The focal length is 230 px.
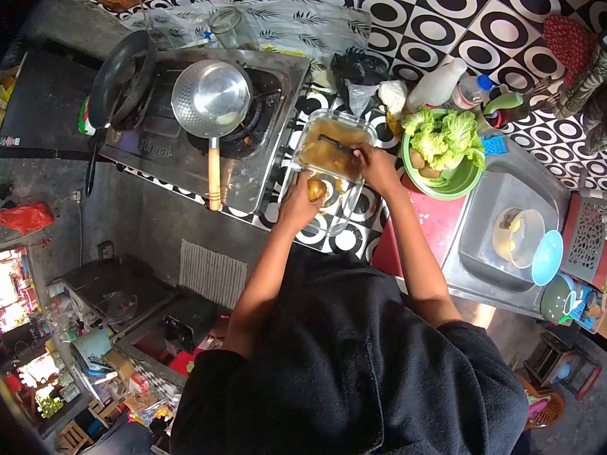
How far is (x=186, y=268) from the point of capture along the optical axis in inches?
62.29

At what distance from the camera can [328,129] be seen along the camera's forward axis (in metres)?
0.540

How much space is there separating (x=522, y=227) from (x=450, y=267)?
288mm

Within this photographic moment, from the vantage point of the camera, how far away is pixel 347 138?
1.787 feet

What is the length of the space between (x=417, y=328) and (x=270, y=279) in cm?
27.1

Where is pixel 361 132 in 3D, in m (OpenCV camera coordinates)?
(0.143, -0.238, 0.540)

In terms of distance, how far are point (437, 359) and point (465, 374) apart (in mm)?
39

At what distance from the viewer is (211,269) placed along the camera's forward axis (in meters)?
1.559

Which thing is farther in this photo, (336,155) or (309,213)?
(336,155)

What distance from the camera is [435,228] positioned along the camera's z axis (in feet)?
1.781

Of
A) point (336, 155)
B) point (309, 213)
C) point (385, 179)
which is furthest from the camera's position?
point (336, 155)

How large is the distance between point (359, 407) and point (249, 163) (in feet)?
1.540

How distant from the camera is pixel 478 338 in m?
0.227

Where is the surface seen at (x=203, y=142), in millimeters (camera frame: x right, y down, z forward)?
(-236, -193, 479)

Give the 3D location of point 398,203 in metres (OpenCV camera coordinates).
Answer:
(0.182, -0.045, 0.420)

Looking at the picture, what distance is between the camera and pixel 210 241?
59.86 inches

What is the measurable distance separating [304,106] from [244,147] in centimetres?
19.5

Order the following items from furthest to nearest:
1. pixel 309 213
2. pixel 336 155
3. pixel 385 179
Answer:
1. pixel 336 155
2. pixel 309 213
3. pixel 385 179

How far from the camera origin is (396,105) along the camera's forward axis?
0.488 metres

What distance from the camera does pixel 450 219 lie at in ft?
1.750

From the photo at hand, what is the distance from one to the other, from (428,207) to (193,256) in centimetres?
154.4

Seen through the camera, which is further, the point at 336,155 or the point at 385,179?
the point at 336,155
